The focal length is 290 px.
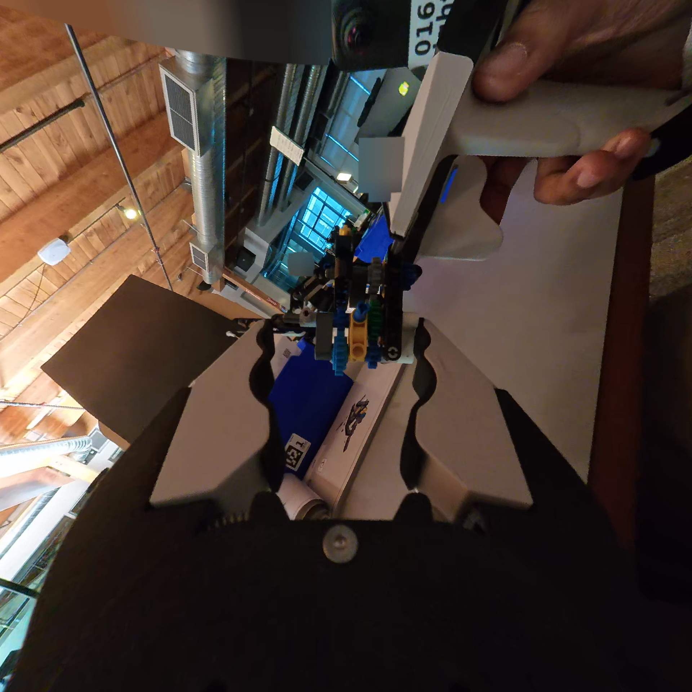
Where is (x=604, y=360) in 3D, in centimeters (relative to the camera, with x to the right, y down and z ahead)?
(12.2, 0.7, 13.7)

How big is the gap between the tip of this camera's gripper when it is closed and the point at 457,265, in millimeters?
268

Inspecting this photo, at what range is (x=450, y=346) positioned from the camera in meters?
0.109

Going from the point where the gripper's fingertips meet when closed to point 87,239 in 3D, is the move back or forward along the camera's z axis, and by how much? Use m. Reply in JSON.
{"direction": "forward", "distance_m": 3.461}

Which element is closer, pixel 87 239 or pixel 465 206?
pixel 465 206

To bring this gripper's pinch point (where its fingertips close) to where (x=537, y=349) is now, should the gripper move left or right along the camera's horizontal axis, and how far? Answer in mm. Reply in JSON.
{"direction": "right", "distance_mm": 115}

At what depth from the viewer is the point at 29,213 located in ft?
8.888

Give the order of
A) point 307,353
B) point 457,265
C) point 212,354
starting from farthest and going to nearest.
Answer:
point 212,354 > point 307,353 > point 457,265

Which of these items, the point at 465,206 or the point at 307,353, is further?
the point at 307,353

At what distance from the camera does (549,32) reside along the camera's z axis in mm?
101

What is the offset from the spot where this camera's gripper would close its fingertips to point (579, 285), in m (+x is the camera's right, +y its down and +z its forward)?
(0.141, -0.022, 0.023)

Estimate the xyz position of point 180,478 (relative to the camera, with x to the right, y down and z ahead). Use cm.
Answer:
(-3.6, 2.9, 6.4)

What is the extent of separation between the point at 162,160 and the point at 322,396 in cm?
432.2

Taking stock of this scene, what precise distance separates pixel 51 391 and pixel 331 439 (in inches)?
226.55

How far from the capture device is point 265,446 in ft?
0.234

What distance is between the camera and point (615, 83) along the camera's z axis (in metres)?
0.132

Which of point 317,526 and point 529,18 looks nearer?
point 317,526

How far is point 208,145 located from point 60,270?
2.366 metres

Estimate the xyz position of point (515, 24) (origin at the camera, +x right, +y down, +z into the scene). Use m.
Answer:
(0.061, -0.115, 0.104)

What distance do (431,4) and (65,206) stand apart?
405.6 cm

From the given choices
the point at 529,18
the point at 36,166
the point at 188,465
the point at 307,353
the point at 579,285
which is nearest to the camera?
the point at 188,465

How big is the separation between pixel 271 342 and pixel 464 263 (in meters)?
0.300

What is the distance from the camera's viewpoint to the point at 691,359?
5.74 inches

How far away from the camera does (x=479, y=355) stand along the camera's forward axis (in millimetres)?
219

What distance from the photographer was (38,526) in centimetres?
449.2

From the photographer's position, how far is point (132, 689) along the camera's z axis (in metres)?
0.037

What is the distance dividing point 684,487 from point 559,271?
140 mm
